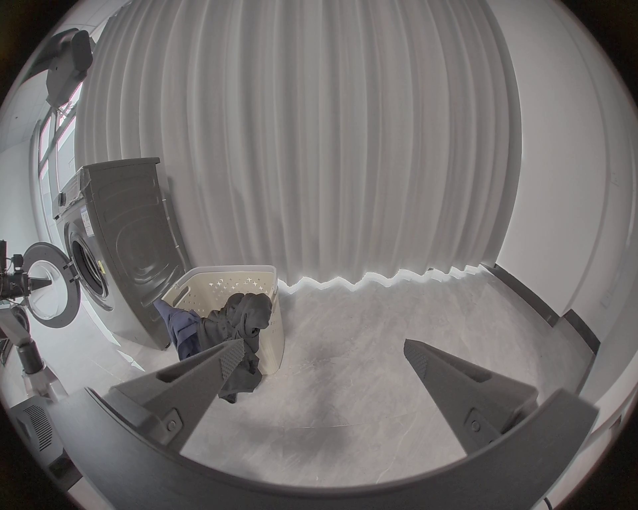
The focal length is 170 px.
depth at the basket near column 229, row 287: 65 cm
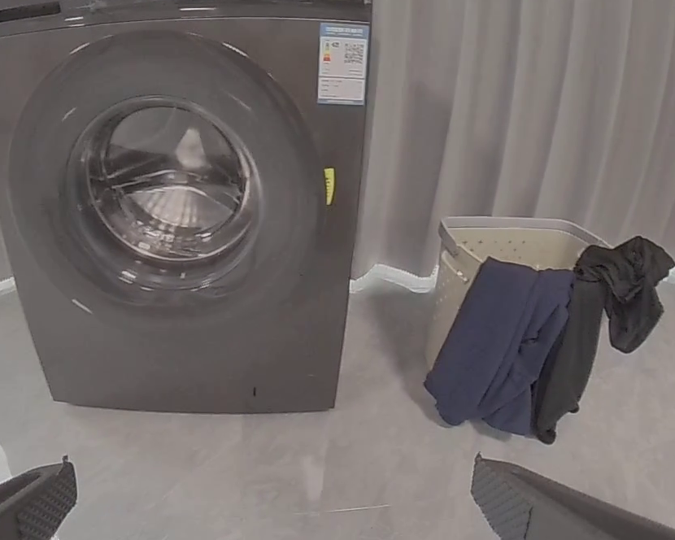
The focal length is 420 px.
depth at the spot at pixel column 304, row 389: 81 cm
